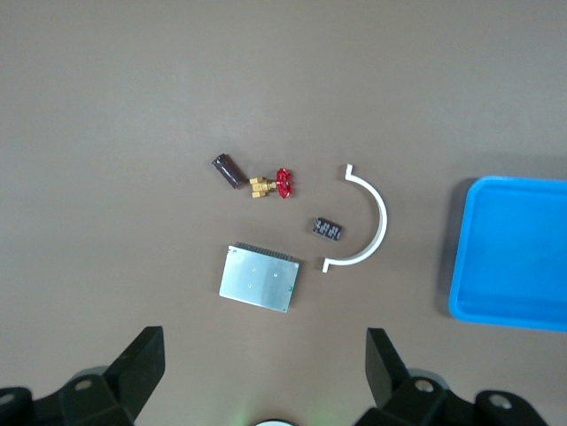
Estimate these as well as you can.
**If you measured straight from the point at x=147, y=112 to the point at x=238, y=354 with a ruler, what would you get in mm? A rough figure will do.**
500

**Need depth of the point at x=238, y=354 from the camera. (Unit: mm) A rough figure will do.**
695

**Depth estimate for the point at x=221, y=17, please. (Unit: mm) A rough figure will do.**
583

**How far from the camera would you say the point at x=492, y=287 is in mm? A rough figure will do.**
629

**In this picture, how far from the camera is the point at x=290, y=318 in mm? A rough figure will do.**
673

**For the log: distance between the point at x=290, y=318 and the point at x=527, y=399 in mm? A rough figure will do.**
490

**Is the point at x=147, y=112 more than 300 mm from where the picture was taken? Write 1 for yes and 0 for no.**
1

